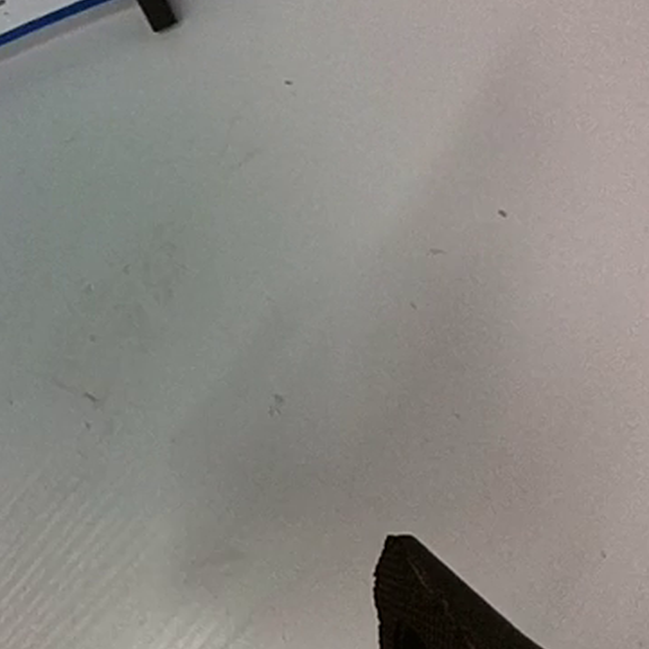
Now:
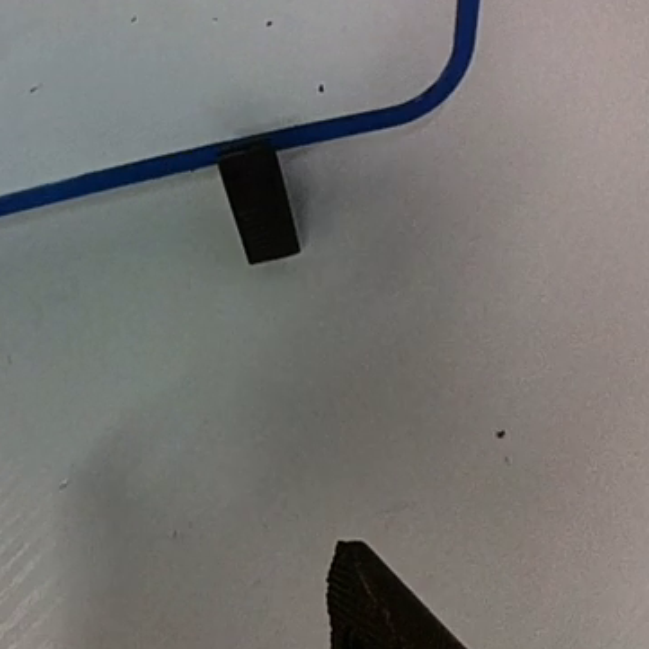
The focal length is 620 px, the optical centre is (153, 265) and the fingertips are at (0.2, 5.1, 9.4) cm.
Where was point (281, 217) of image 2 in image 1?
[165, 7]
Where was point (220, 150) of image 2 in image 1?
out of view
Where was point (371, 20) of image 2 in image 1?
out of view
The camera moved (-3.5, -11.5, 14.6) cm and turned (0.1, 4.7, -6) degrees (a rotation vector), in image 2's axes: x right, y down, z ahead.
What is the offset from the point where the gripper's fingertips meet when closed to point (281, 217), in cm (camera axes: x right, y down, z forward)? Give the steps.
Match in image 1: (165, 7)
Lens distortion: too large to triangulate
Depth: about 14.1 cm
Right of the camera = (x - centre x) * depth / focal length = (281 - 153) * 14.1 / 620 = 2.9 cm
Down from the camera = (y - centre y) * depth / focal length = (217 - 265) * 14.1 / 620 = -1.1 cm
From the fingertips = (right, down, depth) - fingertips = (2.9, -1.1, 14.1) - (0.2, 5.1, 9.4) = (2.7, -6.2, 4.7) cm
Is that point where the fingertips would close? no
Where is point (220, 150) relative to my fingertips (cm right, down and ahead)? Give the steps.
Match in image 1: out of view, so can't triangulate
Depth: about 14.1 cm
Right of the camera = (x - centre x) * depth / focal length = (220 - 153) * 14.1 / 620 = 1.5 cm
Down from the camera = (y - centre y) * depth / focal length = (150 - 265) * 14.1 / 620 = -2.6 cm
From the fingertips = (right, down, depth) - fingertips = (1.5, -2.6, 14.1) - (0.2, 5.1, 9.4) = (1.3, -7.7, 4.7) cm
Is that point where the fingertips would close? no
